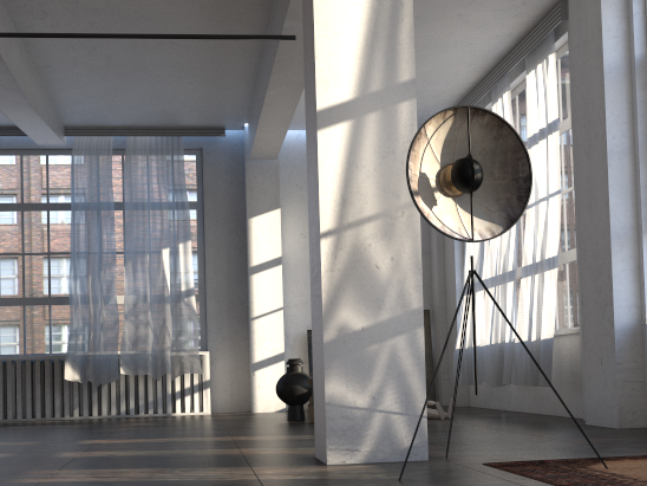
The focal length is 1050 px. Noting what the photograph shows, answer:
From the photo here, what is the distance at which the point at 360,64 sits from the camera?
242 inches

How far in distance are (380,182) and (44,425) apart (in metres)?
7.75

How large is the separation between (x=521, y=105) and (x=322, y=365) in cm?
700

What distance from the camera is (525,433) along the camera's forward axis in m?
8.00

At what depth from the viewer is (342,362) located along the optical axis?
591 cm

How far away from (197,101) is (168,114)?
0.76 m

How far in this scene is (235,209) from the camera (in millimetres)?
14941

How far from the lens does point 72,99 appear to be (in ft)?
43.1

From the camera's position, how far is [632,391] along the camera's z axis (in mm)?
8251

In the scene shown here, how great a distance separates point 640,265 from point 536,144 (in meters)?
2.84

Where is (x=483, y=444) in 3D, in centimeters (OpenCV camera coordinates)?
(109, 137, 702)

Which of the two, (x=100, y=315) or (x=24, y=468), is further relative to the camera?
(x=100, y=315)

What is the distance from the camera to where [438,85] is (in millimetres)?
12926

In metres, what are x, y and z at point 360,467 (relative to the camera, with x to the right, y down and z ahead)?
(0.20, 1.21, 5.58)

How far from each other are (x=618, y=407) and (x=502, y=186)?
3.26 meters

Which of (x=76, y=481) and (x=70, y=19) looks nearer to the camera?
(x=76, y=481)

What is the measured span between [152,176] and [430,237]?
13.3 feet

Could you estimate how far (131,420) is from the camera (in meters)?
13.0

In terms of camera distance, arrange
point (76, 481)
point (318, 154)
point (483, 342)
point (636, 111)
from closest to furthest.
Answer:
1. point (76, 481)
2. point (318, 154)
3. point (636, 111)
4. point (483, 342)

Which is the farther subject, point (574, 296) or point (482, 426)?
point (574, 296)

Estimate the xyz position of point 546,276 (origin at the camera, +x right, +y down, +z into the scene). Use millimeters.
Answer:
(2192, 326, 10263)

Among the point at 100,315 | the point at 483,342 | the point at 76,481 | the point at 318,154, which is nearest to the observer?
the point at 76,481

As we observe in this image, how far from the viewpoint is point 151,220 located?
14563 millimetres
